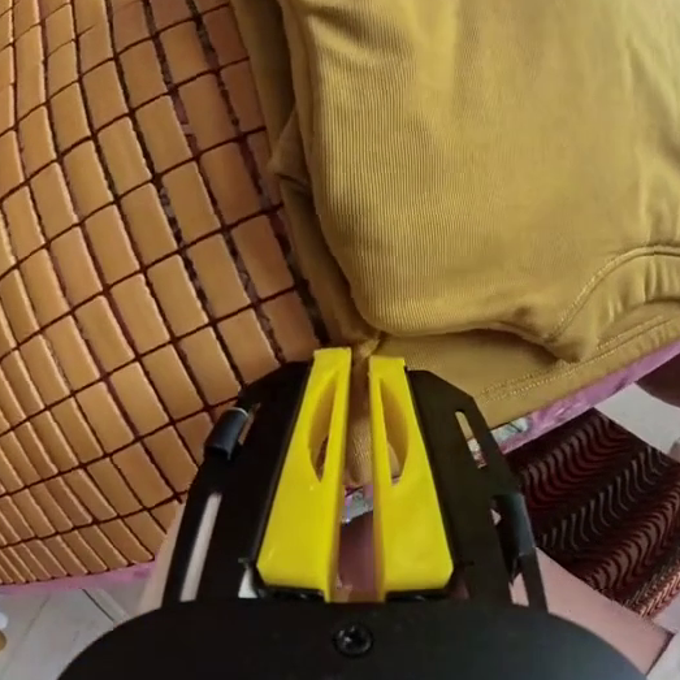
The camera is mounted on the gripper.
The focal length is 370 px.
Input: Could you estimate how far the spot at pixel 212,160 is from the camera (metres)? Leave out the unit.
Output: 0.17
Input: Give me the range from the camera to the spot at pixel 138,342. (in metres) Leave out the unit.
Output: 0.18
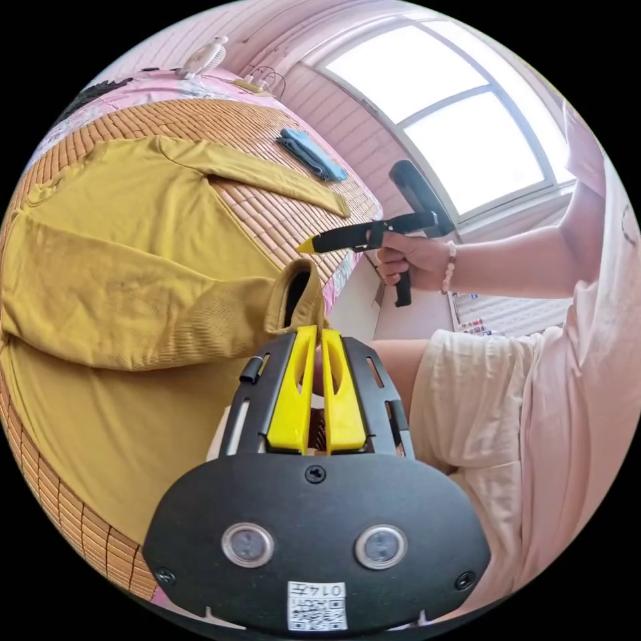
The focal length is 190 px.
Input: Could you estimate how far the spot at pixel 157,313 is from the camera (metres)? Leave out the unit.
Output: 0.16
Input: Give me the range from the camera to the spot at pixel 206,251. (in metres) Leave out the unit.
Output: 0.22
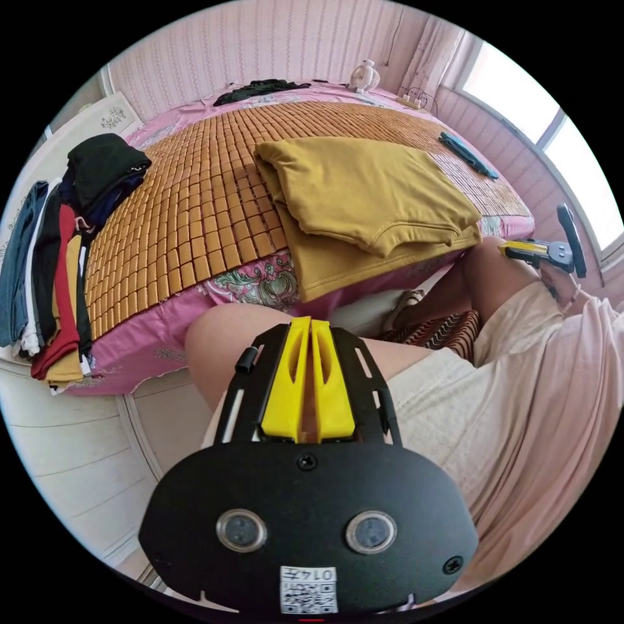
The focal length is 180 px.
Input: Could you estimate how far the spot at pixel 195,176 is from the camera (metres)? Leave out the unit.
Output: 0.27
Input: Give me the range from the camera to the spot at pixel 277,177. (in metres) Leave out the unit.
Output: 0.27
